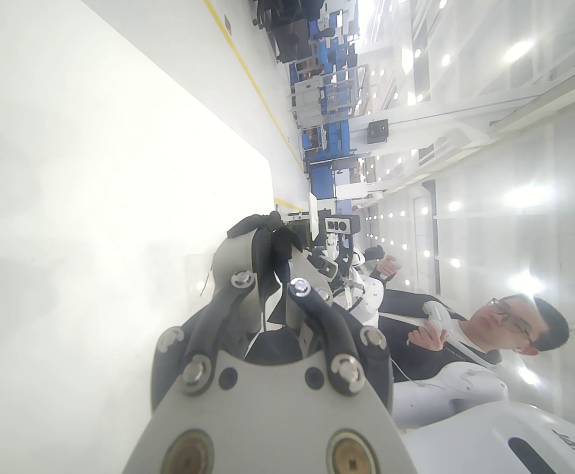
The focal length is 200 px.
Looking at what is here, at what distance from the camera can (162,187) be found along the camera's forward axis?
0.306 metres

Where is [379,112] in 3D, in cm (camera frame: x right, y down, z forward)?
(264.1, -314.5, 511.9)

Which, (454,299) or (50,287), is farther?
(454,299)

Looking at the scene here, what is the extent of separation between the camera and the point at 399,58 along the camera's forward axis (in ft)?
16.641

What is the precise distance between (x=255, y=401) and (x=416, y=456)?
49.0cm

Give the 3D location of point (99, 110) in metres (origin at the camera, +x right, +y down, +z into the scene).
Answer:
(-0.203, -0.143, 0.230)

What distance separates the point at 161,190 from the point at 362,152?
6071mm

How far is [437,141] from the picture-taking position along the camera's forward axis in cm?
528.6

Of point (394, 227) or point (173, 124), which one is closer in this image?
point (173, 124)

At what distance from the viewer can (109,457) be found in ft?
0.679

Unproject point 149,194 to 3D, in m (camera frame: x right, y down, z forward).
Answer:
(-0.180, -0.059, 0.284)

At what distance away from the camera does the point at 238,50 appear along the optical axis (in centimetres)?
220.1

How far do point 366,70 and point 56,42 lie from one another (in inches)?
263.89

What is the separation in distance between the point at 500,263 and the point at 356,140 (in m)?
4.393

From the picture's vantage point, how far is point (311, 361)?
6.3 cm

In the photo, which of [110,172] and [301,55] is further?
[301,55]

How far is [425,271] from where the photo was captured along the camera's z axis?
591.7 centimetres

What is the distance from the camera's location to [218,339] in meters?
0.070

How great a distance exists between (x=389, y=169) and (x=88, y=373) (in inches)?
290.89

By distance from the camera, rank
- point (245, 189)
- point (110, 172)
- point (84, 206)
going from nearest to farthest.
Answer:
point (84, 206) < point (110, 172) < point (245, 189)

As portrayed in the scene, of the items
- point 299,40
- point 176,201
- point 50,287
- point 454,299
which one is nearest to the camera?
point 50,287

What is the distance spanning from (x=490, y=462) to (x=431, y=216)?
23.148 feet

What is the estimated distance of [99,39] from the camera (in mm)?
236
